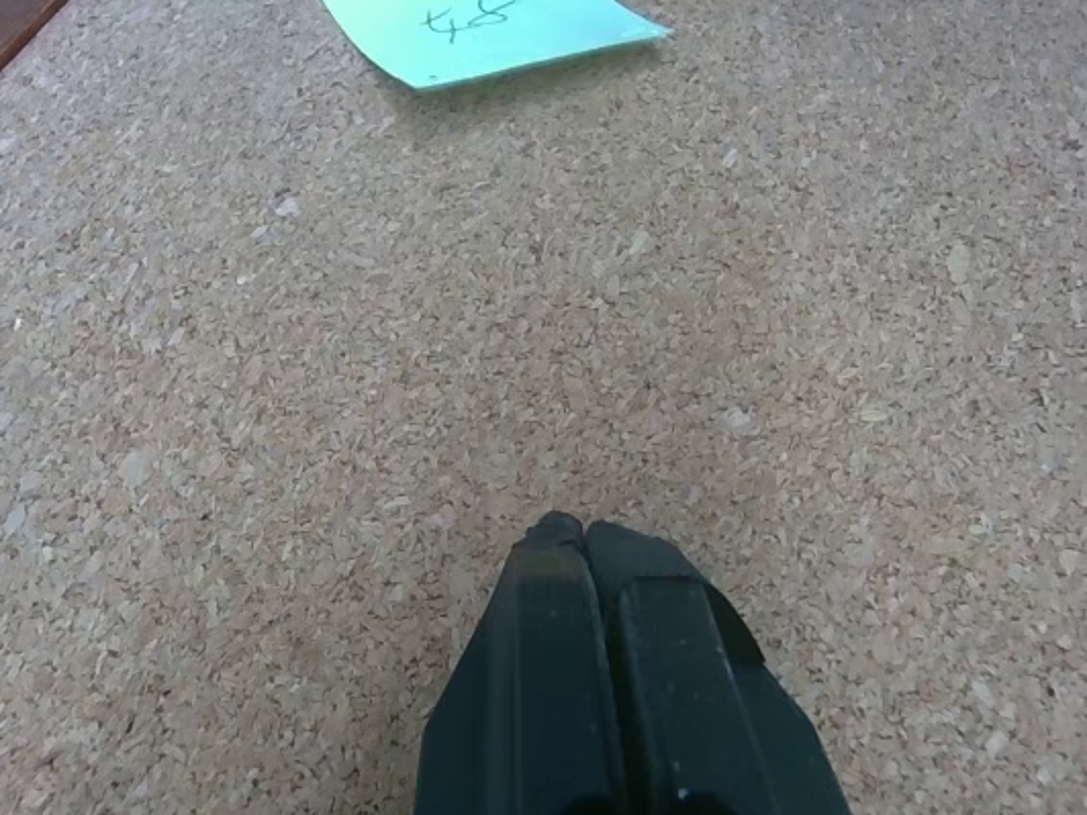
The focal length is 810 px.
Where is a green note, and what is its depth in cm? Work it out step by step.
Position in the image: (436, 37)
Edges: (350, 38), (658, 38)
Span in pixels = 658 − 350 = 308 px
Real span ≈ 6.2 cm
Distance from the camera = focal length × real span / span in pixels = 810 × 6.2 / 308 = 16.3 cm
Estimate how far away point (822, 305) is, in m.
0.12
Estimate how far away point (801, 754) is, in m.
0.06
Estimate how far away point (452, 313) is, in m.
0.13
